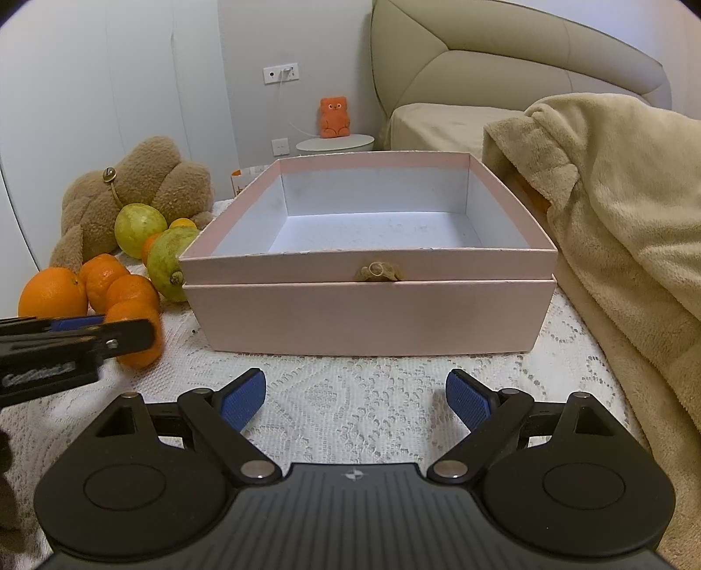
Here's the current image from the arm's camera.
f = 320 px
(1) how far is the cream fleece blanket @ <614, 228> from point <260, 148> in real life
Solution: about 1660 millimeters
(2) Any idea how far point <531, 152> is from the small round side table @ <335, 143>?
Solution: about 1240 millimeters
(3) Kindly provide the distance between the beige bed @ <482, 57> and the mandarin @ <138, 351>.
Solution: about 1545 millimeters
